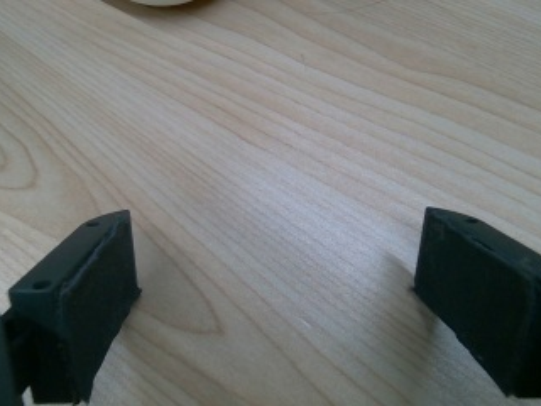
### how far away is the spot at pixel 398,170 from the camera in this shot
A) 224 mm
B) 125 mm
B

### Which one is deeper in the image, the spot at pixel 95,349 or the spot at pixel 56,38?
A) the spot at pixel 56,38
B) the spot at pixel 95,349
A

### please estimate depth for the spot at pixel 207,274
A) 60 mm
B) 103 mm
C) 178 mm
B

